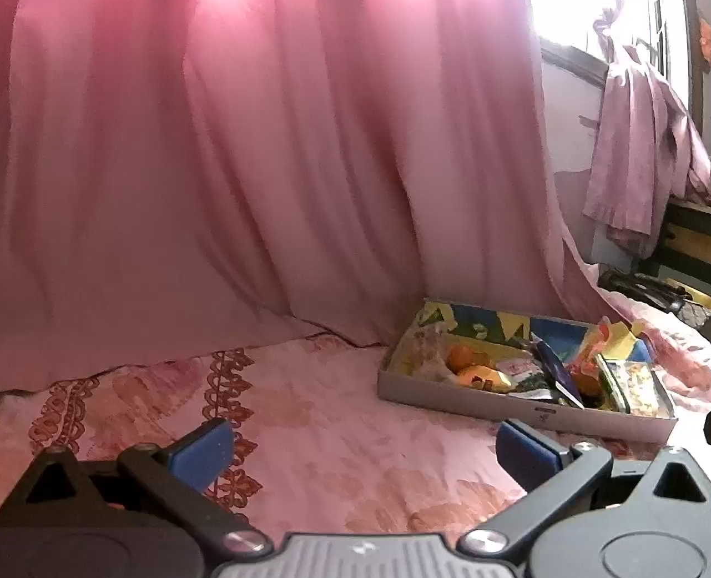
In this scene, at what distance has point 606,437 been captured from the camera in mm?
372

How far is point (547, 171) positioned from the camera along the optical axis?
0.570 meters

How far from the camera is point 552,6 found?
2.446ft

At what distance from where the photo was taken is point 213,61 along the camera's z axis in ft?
1.430

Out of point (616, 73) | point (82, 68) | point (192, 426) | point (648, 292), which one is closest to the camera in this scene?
point (192, 426)

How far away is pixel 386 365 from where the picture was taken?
1.528 ft

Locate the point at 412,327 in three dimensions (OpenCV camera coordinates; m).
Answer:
(0.083, 0.056, 0.598)

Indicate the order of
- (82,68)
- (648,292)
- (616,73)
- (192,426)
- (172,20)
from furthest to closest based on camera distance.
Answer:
(616,73) > (648,292) > (172,20) > (82,68) > (192,426)

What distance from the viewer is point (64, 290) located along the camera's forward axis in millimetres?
461

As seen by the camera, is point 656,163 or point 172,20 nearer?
point 172,20

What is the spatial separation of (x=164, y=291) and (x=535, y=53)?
0.653m

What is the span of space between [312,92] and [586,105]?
2.171 ft

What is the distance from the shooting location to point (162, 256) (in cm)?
54.8

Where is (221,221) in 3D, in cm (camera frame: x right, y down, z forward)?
(-19.2, -9.9, 56.7)

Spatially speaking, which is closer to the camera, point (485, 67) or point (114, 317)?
point (114, 317)

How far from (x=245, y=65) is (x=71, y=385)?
428mm

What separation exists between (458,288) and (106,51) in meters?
0.668

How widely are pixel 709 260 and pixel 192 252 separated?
1.117m

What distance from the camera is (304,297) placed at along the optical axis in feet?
2.018

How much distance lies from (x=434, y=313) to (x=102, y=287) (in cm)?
50.4

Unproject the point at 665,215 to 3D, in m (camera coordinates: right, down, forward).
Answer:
(0.822, -0.217, 0.859)

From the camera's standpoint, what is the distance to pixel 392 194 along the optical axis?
0.630 meters
